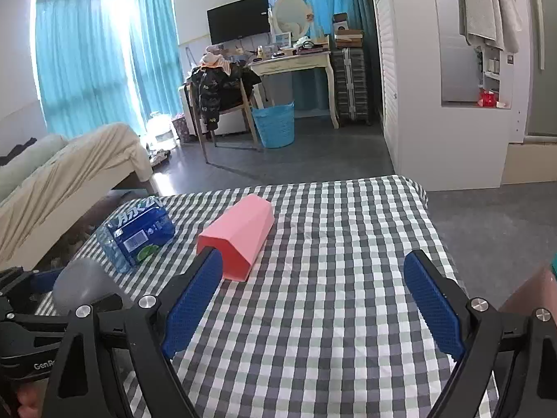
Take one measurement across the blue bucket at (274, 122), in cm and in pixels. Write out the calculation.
Physical size ≈ 30.1 cm
Edges: (257, 129), (294, 123)
Apparent size = √((294 - 257)² + (129 - 123)²) = 37 px
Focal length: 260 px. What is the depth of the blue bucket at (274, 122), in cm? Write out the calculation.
Distance from the camera = focal length × physical size / apparent size = 260 × 30.1 / 37 = 211.5 cm
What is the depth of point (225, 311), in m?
0.219
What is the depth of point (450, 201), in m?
1.133
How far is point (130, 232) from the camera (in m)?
0.263
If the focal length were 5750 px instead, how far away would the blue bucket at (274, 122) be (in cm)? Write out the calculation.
Distance from the camera = focal length × physical size / apparent size = 5750 × 30.1 / 37 = 4677.7 cm
